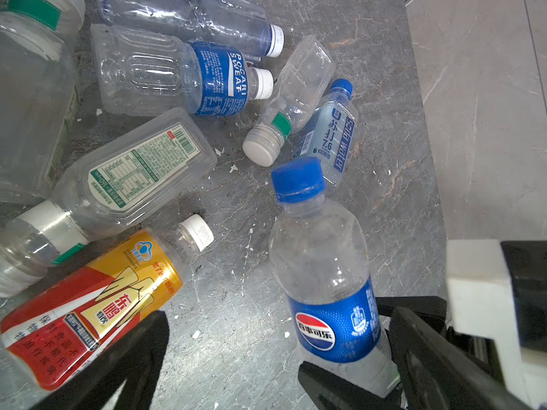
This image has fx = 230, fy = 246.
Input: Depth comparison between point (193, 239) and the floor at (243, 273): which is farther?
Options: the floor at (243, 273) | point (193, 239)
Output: the floor at (243, 273)
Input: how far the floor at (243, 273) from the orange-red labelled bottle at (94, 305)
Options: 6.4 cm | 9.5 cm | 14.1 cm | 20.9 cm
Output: 14.1 cm
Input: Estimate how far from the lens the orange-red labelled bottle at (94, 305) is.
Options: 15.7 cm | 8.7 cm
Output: 15.7 cm
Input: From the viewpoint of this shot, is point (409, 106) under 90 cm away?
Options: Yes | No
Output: Yes
